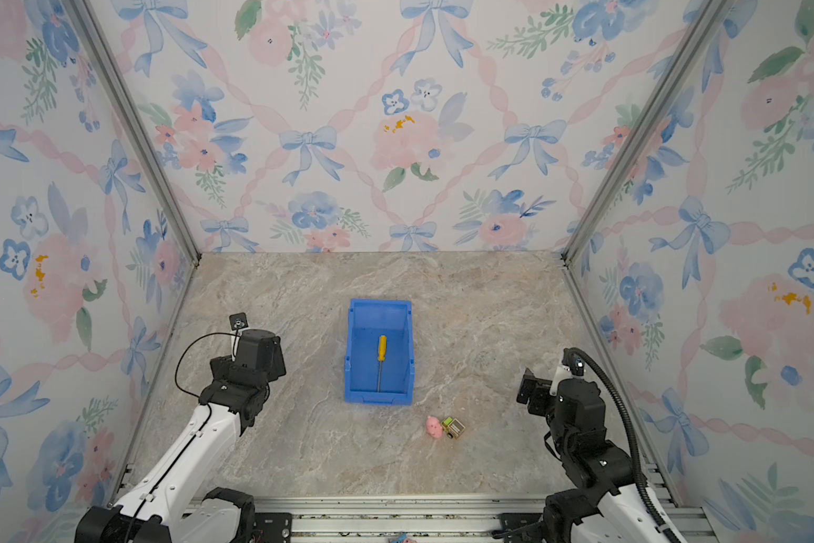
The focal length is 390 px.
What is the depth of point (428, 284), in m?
1.156
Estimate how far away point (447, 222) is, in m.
1.166
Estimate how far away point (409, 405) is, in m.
0.908
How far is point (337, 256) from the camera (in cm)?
122.7
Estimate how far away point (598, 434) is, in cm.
60.7
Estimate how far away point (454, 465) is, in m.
0.841
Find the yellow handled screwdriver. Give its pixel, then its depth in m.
(383, 342), 1.010 m
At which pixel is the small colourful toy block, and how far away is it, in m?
(453, 429), 0.852 m
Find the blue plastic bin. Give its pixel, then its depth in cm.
(367, 380), 95.2 cm
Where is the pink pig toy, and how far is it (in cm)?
(433, 426), 86.1 cm
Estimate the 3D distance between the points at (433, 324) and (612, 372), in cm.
47.1
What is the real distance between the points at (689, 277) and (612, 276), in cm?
24.7
